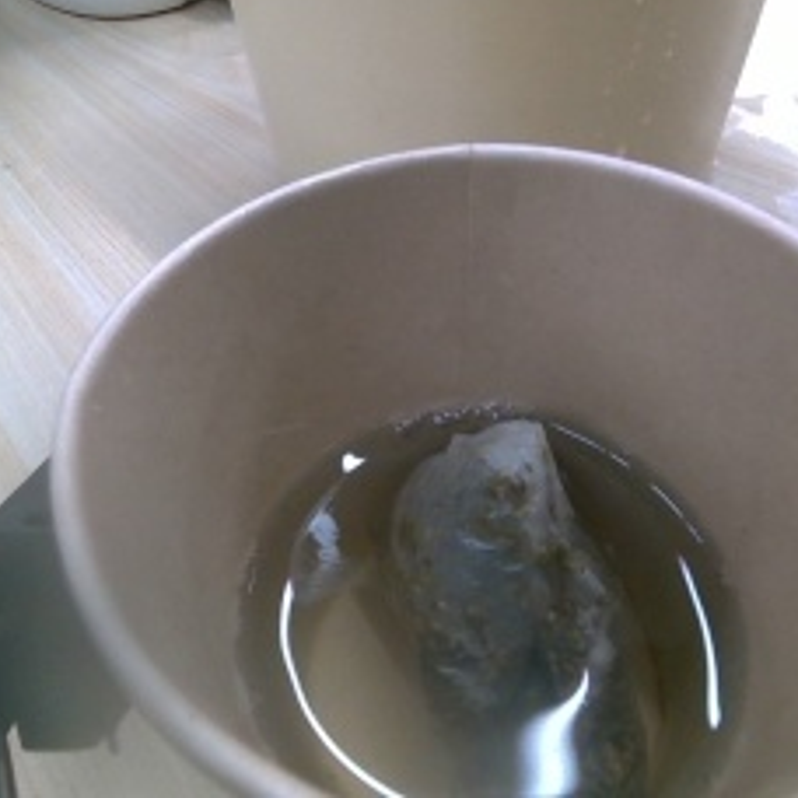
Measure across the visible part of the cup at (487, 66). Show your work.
Actual span ≈ 12.3 cm
Endpoints: (253, 66), (740, 66)
Span in pixels = 740 - 253 = 487 px
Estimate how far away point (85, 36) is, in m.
0.33
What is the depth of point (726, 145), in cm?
23.7
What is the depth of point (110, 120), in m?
0.28
